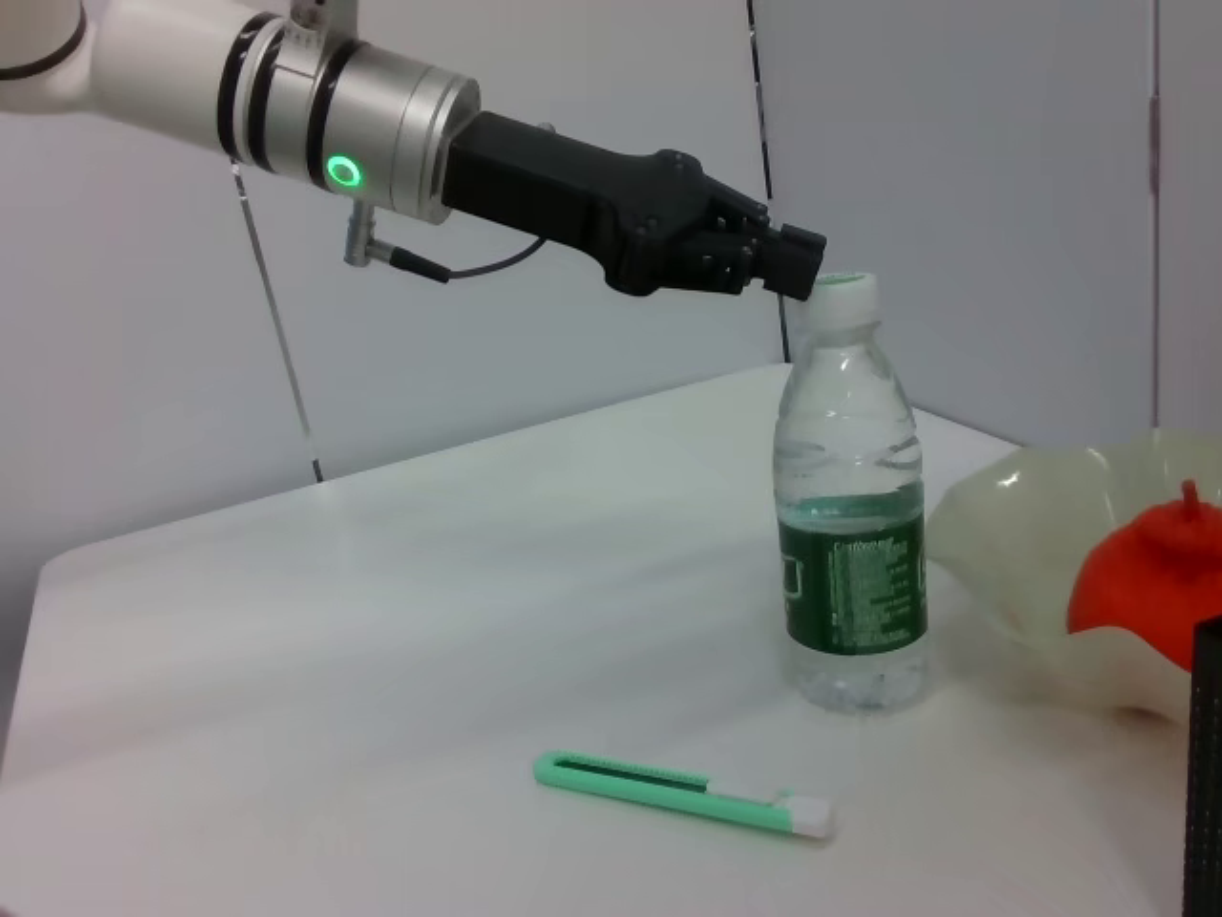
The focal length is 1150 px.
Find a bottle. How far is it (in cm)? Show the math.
Pixel: (846, 459)
Opposite edges: (837, 276), (860, 709)
Apparent size = √((860 − 837)² + (709 − 276)²) = 434 px
Physical size ≈ 18.1 cm
Distance from the camera = focal length × physical size / apparent size = 1150 × 18.1 / 434 = 48.0 cm
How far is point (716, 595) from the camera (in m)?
0.610
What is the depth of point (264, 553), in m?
0.760
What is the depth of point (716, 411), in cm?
89.5
